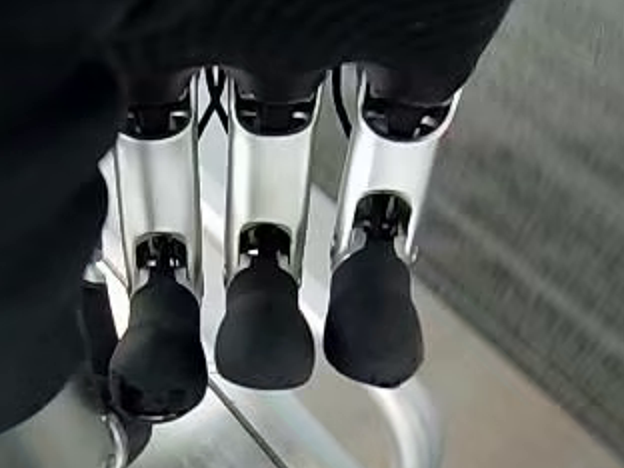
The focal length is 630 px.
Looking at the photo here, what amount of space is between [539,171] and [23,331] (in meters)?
0.670

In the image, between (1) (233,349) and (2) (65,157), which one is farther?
(1) (233,349)

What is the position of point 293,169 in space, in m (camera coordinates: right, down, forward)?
(-0.004, -0.013, 0.134)

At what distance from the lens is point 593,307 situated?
641 millimetres

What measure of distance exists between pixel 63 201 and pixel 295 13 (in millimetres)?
30

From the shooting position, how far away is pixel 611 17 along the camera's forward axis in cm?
66.3

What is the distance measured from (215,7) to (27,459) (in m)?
0.069

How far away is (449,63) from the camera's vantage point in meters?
0.089

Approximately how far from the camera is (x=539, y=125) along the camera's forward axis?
0.688 metres

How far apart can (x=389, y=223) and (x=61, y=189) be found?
92 mm

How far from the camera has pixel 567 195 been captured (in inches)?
26.40

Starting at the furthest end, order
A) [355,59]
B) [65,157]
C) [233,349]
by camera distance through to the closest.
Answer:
[233,349] → [355,59] → [65,157]

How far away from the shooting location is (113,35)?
0.190 feet

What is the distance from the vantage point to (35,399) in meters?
0.080

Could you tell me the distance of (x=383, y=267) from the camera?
0.457ft

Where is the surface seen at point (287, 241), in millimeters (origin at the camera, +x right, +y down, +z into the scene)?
(-6, 2, 146)

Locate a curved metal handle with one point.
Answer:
(399, 433)
